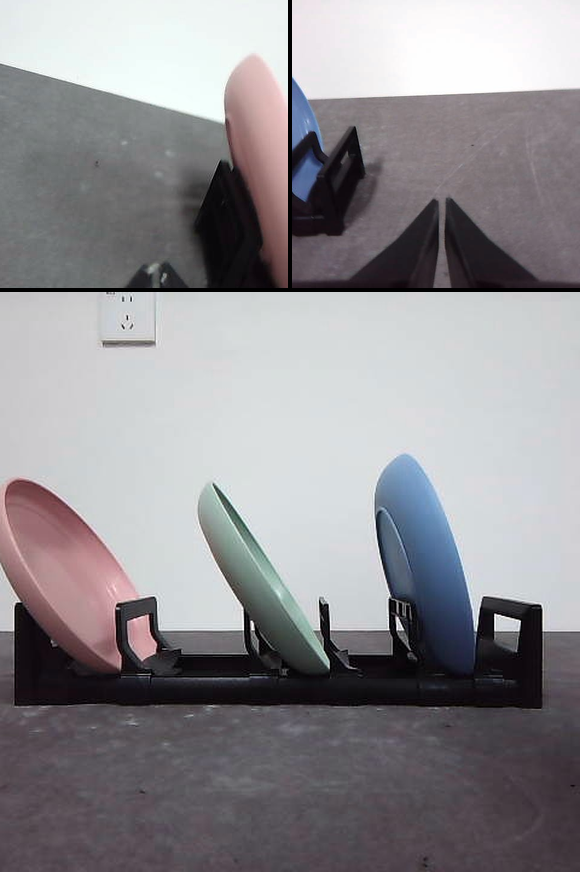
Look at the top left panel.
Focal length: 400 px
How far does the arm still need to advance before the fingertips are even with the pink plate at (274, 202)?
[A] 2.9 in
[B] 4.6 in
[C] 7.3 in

B

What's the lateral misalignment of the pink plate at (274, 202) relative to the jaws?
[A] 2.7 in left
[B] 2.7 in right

B

